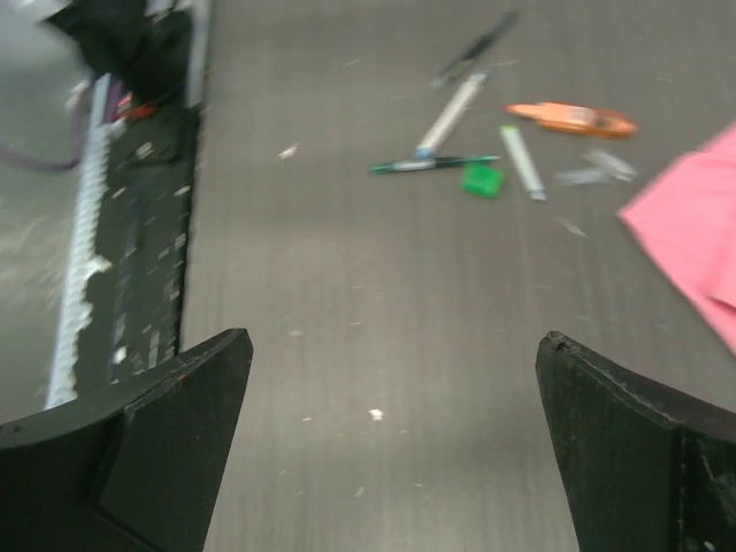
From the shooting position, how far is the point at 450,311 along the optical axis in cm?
44.4

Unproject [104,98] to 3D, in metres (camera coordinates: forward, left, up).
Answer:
(0.596, 0.306, 0.206)

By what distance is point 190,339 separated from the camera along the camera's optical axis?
0.492 m

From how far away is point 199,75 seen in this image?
22.83 inches

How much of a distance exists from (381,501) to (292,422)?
10.3 cm

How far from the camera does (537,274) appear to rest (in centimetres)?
43.5

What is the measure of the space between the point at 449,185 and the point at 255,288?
21.2 centimetres

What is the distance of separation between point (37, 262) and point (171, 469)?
1.801ft

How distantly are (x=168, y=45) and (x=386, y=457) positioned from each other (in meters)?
0.511

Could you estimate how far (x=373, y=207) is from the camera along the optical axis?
1.600 ft

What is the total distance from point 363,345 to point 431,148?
201 millimetres

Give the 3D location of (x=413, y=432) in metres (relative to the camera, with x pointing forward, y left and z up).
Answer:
(0.422, -0.039, -0.134)

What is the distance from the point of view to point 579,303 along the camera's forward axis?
421 millimetres

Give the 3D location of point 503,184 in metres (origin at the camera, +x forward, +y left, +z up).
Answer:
(0.465, -0.128, 0.086)

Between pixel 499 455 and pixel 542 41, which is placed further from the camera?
pixel 542 41

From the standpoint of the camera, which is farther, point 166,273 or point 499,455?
point 166,273

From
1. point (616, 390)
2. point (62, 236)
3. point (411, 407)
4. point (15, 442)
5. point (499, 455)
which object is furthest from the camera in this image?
point (62, 236)

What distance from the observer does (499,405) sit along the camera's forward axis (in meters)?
0.413

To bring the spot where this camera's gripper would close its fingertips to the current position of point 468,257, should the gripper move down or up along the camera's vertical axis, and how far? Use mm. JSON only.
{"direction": "up", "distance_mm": 37}

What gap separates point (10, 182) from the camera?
59.0 cm

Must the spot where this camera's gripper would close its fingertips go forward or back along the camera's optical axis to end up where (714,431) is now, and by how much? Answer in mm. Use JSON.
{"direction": "back", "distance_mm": 78}

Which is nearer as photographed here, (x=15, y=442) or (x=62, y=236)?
(x=15, y=442)

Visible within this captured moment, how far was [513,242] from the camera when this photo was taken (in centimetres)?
44.8

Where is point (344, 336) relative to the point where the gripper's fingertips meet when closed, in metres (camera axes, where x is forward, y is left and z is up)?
(0.310, 0.027, -0.036)

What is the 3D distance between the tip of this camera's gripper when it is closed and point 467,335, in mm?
299

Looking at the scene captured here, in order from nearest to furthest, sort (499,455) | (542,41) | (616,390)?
1. (616,390)
2. (499,455)
3. (542,41)

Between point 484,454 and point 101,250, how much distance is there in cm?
43.5
